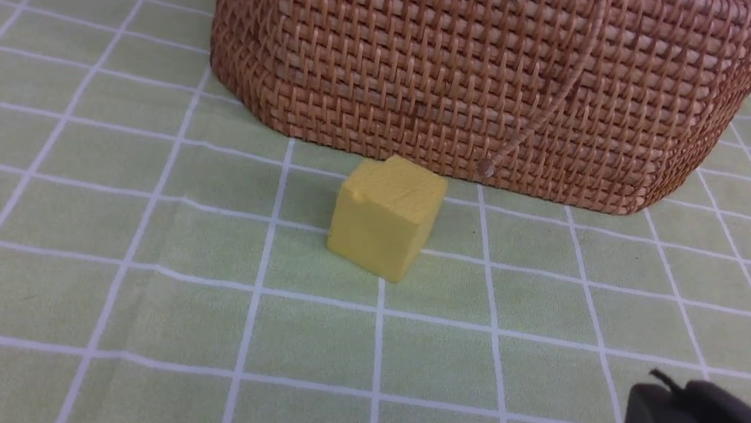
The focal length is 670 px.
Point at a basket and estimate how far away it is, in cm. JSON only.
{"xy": [500, 82], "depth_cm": 28.2}
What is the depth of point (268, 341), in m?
0.24
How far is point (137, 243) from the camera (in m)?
0.25
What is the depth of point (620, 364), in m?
0.29
